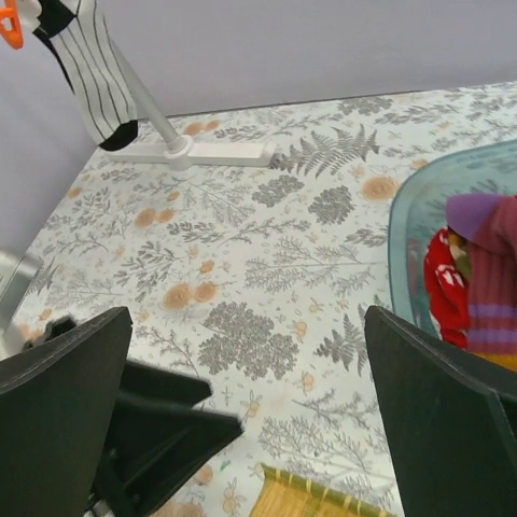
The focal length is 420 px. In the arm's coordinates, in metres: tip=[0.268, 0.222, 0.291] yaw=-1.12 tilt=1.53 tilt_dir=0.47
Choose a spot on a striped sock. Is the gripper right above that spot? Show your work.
Striped sock: pixel (94, 75)
Going straight down, the gripper lands at: (379, 472)
Offset right in the image ≈ -0.205 m
Offset up in the image ≈ 0.370 m
Image right, in the arm's axes = (cos(yaw), sin(yaw)) = (cos(-1.12), sin(-1.12)) = (0.436, -0.900)
Image up, in the arm's axes = (-sin(yaw), cos(yaw)) = (0.900, 0.436)
Move = offset right · image right + offset up · image up = -0.205 · (0.436, -0.900) + 0.370 · (0.900, 0.436) = (0.244, 0.346) m
New position = tip + move = (0.268, 0.222) + (0.244, 0.346) = (0.512, 0.568) m
Distance to move = √(0.244² + 0.346²) = 0.423 m
Lined up (within 0.02 m)? 0.423 ≥ 0.02, so no
